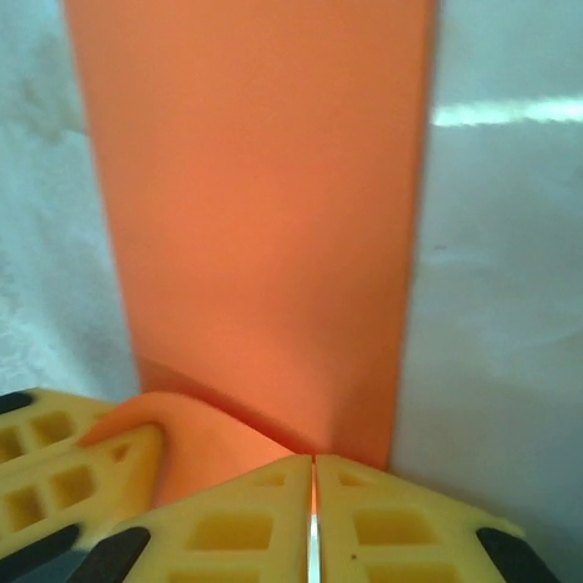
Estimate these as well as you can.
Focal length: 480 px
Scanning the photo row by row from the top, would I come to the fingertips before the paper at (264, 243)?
no
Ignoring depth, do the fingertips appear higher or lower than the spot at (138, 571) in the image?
higher
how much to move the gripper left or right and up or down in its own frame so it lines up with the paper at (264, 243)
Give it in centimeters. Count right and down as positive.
[-1.0, -4.2]
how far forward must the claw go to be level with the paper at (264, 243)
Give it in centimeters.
1.7
